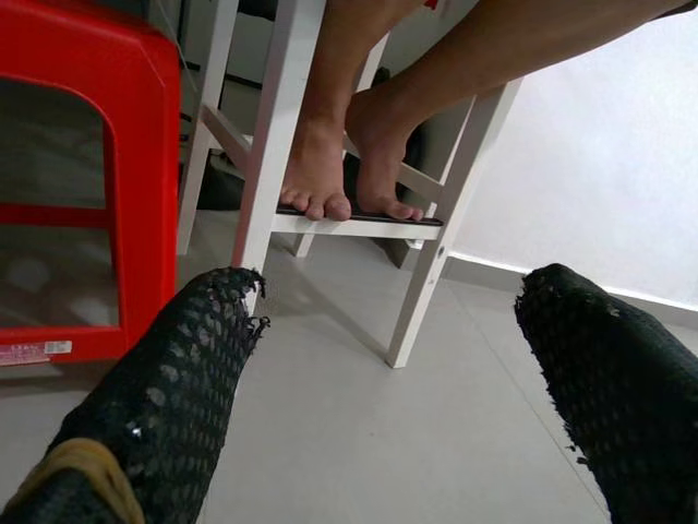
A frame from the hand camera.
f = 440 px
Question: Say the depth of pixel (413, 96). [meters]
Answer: Around 0.629 m.

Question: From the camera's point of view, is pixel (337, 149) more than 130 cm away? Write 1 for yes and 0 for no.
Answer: 0

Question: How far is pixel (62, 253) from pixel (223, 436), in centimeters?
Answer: Around 92.1 cm.

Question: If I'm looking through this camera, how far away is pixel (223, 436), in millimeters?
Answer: Around 77 mm.

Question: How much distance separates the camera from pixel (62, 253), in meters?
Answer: Around 0.844 m.

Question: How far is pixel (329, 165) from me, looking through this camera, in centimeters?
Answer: Around 61.6 cm.

